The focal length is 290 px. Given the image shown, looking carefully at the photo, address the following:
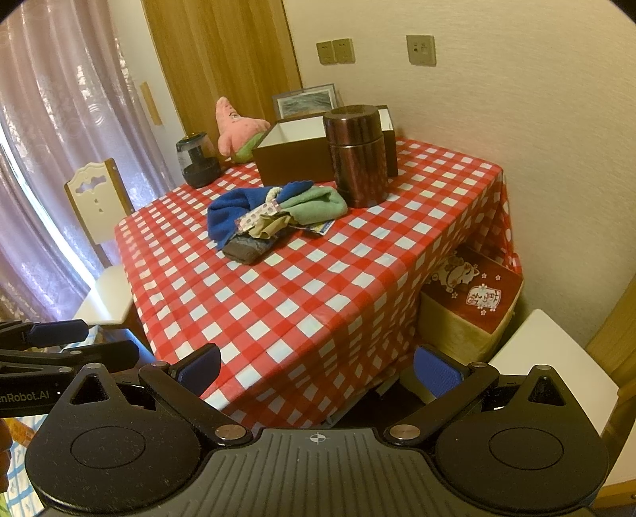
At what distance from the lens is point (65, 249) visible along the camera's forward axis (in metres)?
1.300

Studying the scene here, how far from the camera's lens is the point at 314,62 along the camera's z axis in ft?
2.943

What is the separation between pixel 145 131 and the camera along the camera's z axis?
1.362 meters

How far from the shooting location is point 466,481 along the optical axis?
1.54 inches

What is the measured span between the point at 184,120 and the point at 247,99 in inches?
9.71

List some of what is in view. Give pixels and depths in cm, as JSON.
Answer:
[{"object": "box", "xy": [298, 150], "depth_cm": 65.0}, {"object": "pink plush", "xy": [238, 130], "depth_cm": 83.6}, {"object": "flat packet", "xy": [318, 228], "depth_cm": 57.7}]

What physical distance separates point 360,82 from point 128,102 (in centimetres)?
132.3

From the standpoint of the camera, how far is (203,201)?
784 mm

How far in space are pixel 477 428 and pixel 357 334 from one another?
1.369ft

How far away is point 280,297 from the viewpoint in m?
0.462

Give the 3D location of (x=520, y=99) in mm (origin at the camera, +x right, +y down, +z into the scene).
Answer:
(471, -407, 477)

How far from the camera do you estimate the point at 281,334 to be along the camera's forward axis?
1.340 feet

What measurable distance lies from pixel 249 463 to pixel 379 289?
0.407 metres

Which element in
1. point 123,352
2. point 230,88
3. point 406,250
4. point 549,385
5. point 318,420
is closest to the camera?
point 549,385

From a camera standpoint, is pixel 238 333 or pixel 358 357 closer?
pixel 238 333

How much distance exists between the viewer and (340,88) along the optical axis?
0.901m

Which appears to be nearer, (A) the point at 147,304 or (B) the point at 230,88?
(A) the point at 147,304

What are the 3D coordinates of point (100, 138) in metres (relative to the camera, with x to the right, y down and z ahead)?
(-1.219, -0.770, 1.215)
